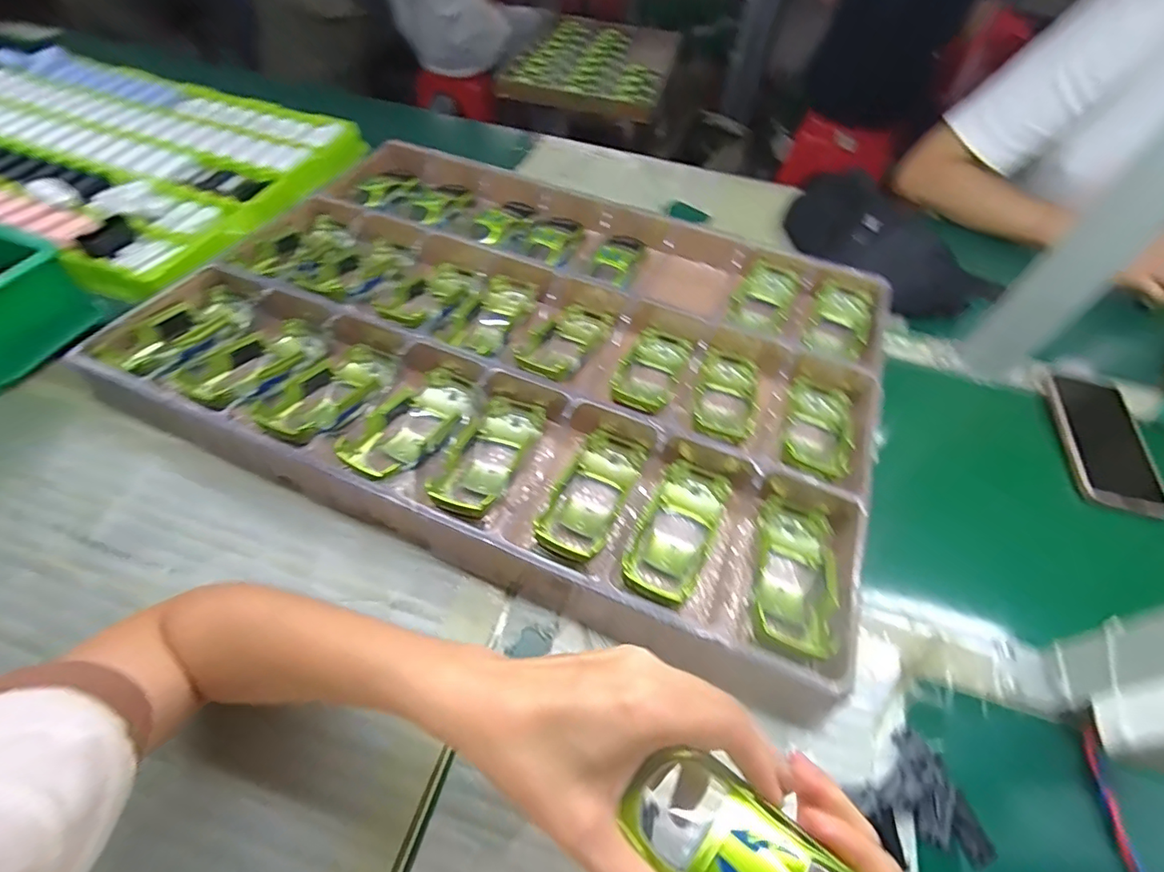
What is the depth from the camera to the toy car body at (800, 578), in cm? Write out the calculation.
Edges: (799, 509), (789, 653)
Actual span across the line of sight ≈ 10.7 cm
Apparent span = √((799 - 789)² + (653 - 509)²) = 144 px
Focal length ≈ 510 px
Depth = focal length × actual span / apparent span = 510 × 10.7 / 144 = 37.9 cm
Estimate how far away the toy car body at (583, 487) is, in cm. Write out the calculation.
Edges: (621, 437), (556, 556)
Actual span across the line of sight ≈ 10.9 cm
Apparent span = √((621 - 556)² + (556 - 437)²) = 136 px
Depth = focal length × actual span / apparent span = 510 × 10.9 / 136 = 40.9 cm
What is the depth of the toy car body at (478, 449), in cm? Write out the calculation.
Edges: (522, 402), (450, 513)
Actual span across the line of sight ≈ 11.0 cm
Apparent span = √((522 - 450)² + (513 - 402)²) = 132 px
Depth = focal length × actual span / apparent span = 510 × 11.0 / 132 = 42.5 cm
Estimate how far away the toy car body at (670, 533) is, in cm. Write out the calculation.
Edges: (703, 469), (647, 597)
Actual span across the line of sight ≈ 10.8 cm
Apparent span = √((703 - 647)² + (597 - 469)²) = 140 px
Depth = focal length × actual span / apparent span = 510 × 10.8 / 140 = 39.3 cm
